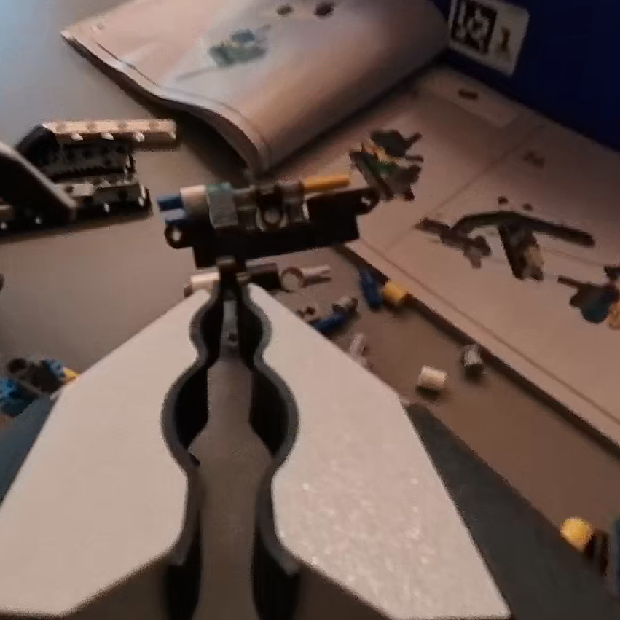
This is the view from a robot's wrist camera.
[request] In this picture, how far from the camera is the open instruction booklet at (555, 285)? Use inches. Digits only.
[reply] 10
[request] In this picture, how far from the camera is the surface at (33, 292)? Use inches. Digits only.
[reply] 9
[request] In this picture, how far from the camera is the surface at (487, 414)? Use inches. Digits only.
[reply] 8
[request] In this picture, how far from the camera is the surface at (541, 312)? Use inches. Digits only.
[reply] 9
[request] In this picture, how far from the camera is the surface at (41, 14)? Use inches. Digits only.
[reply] 14
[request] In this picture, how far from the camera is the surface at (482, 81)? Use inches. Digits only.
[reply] 12
